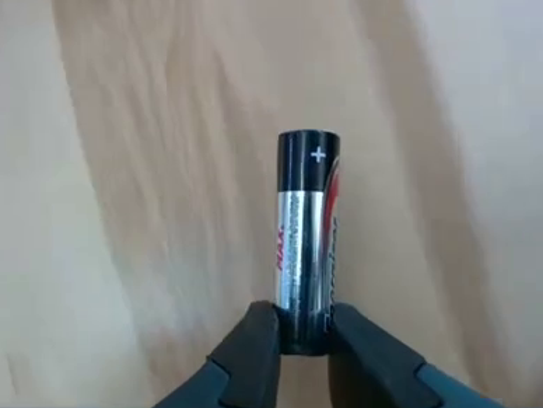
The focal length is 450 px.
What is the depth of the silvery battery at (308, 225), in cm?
9.8
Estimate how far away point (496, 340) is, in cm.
12.2
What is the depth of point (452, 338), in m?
0.123
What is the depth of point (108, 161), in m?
0.135
